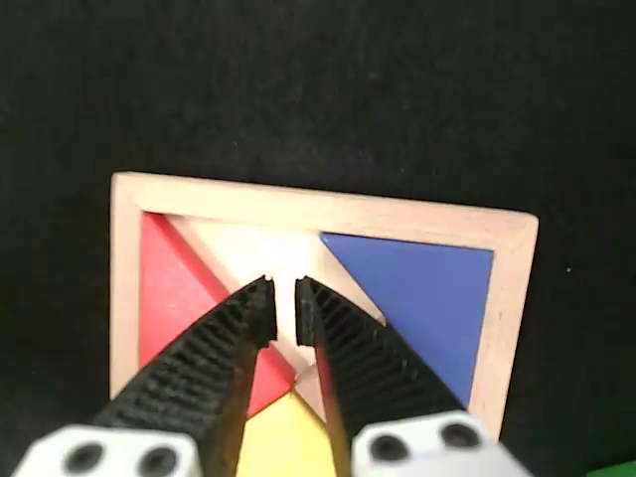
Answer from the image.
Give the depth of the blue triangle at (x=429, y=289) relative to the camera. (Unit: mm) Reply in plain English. 133 mm from the camera.
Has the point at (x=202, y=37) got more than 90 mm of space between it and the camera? Yes.
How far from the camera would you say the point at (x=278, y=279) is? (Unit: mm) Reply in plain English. Roughly 143 mm from the viewpoint.
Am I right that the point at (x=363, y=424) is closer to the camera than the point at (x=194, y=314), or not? Yes.
